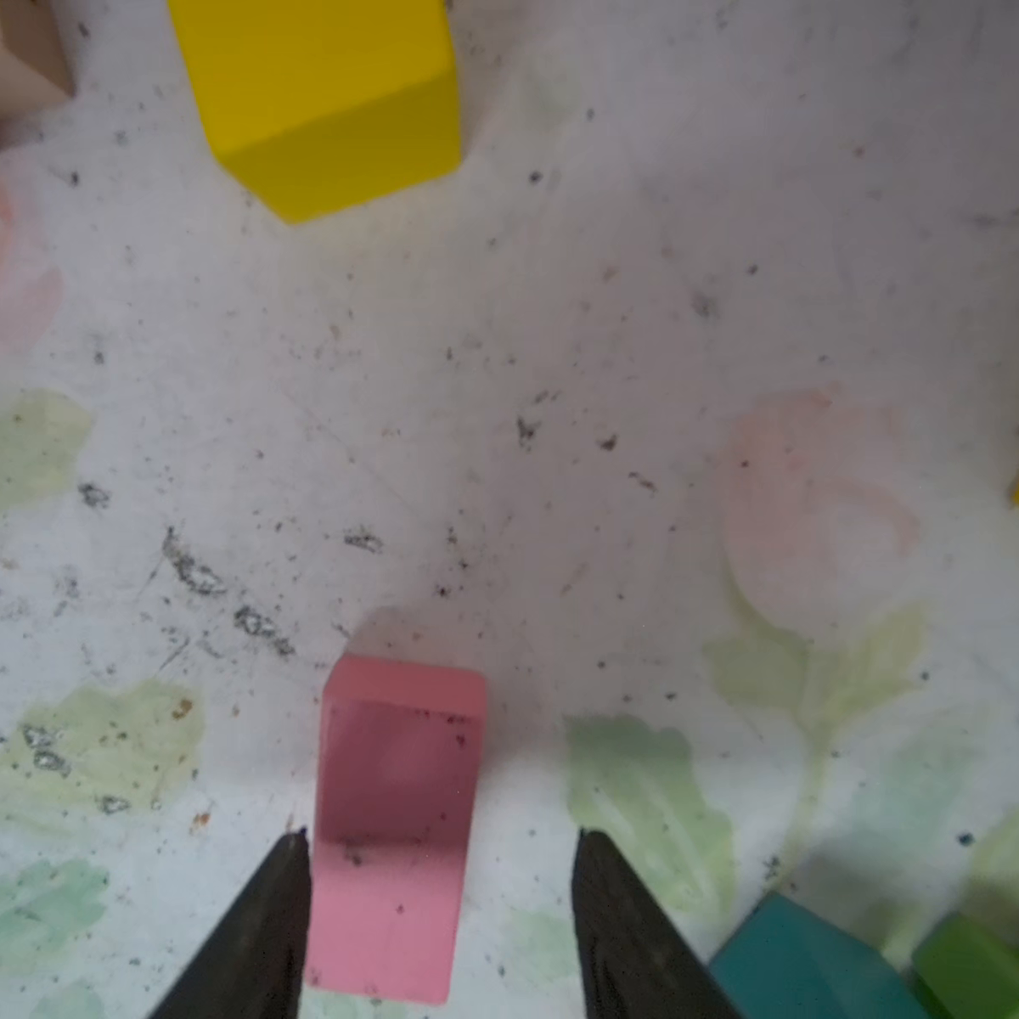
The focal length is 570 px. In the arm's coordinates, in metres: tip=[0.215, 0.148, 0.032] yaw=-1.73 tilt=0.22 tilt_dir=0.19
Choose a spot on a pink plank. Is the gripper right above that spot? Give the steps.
Pink plank: at (403, 716)
Spot straight below the gripper: (438, 829)
Error right in the image ≈ -0.006 m
Error up in the image ≈ 0.020 m
Image right, in the arm's axes = (cos(yaw), sin(yaw)) = (cos(-1.73), sin(-1.73)) = (-0.159, -0.987)
Image up, in the arm's axes = (-sin(yaw), cos(yaw)) = (0.987, -0.159)
Move = error right · image right + error up · image up = -0.006 · (-0.159, -0.987) + 0.020 · (0.987, -0.159) = (0.021, 0.003) m
Goal = tip + move = (0.215, 0.148) + (0.021, 0.003) = (0.236, 0.151) m
Length of the move = √(0.021² + 0.003²) = 0.021 m
Lined up (within 0.02 m)? 0.021 ≥ 0.02, so no
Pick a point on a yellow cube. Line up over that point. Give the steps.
Yellow cube: at (324, 87)
Spot straight below the gripper: (438, 829)
Error right in the image ≈ -0.011 m
Error up in the image ≈ 0.102 m
Image right, in the arm's axes = (cos(yaw), sin(yaw)) = (cos(-1.73), sin(-1.73)) = (-0.159, -0.987)
Image up, in the arm's axes = (-sin(yaw), cos(yaw)) = (0.987, -0.159)
Move = error right · image right + error up · image up = -0.011 · (-0.159, -0.987) + 0.102 · (0.987, -0.159) = (0.102, -0.005) m
Goal = tip + move = (0.215, 0.148) + (0.102, -0.005) = (0.317, 0.143) m
Length of the move = √(0.102² + (-0.005)²) = 0.102 m
Lined up before the move (within 0.02 m)? 0.102 ≥ 0.02, so no
